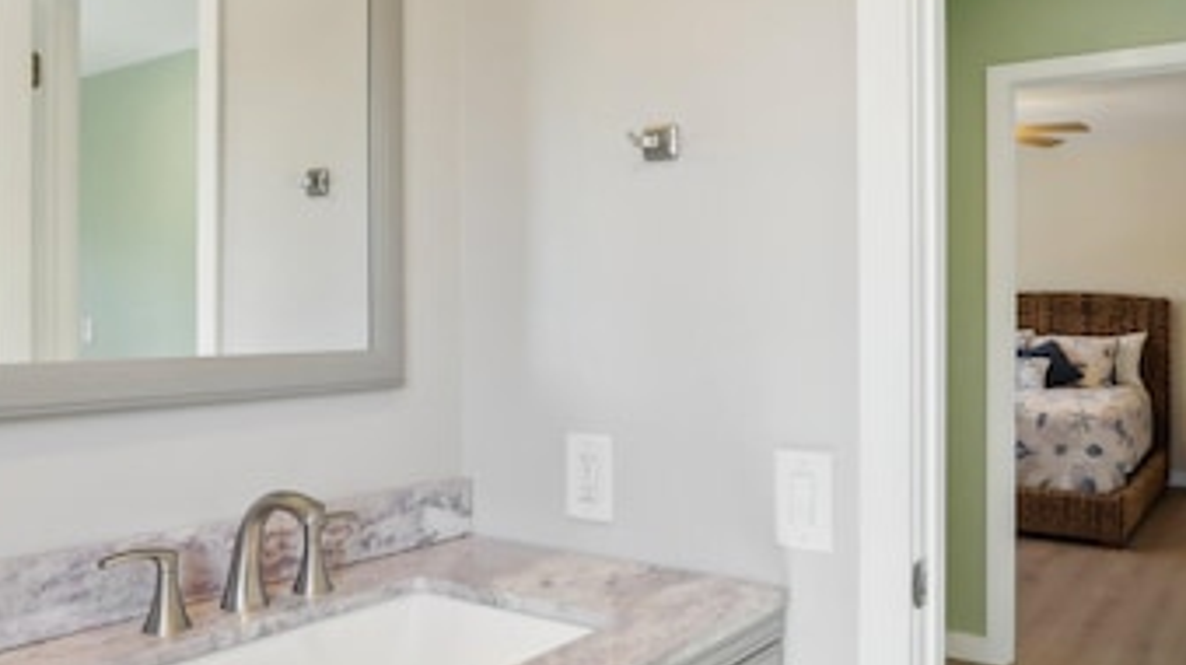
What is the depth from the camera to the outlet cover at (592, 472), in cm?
152.1
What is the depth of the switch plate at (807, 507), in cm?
131.6
